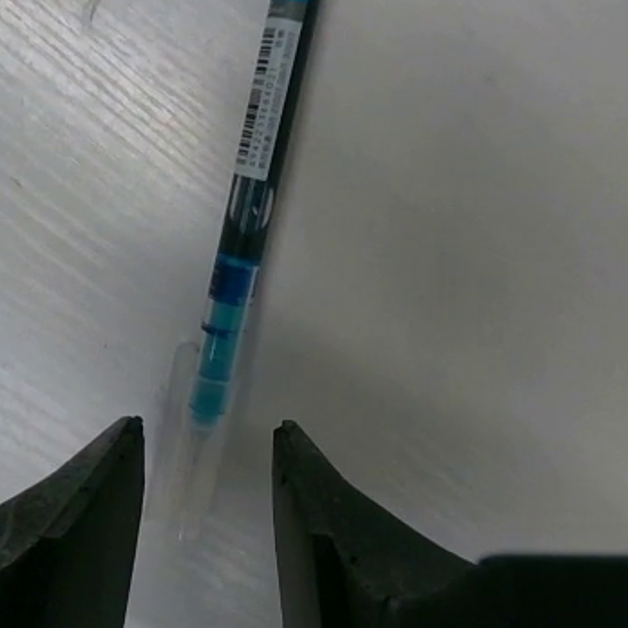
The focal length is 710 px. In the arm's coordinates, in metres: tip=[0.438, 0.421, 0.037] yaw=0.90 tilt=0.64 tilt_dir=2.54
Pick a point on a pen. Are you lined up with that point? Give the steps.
Pen: at (283, 51)
Going straight down, the gripper lands at: (209, 418)
Gap right in the picture ≈ 0.016 m
Gap up in the picture ≈ 0.076 m
Picture right, in the arm's axes = (cos(yaw), sin(yaw)) = (cos(0.90), sin(0.90)) = (0.622, 0.783)
Picture up, in the arm's axes = (-sin(yaw), cos(yaw)) = (-0.783, 0.622)
Move = gap right · picture right + gap up · picture up = 0.016 · (0.622, 0.783) + 0.076 · (-0.783, 0.622) = (-0.050, 0.060) m
Goal = tip + move = (0.438, 0.421) + (-0.050, 0.060) = (0.388, 0.481) m
Distance to move = √((-0.050)² + 0.060²) = 0.078 m
Lined up (within 0.02 m)? 0.078 ≥ 0.02, so no
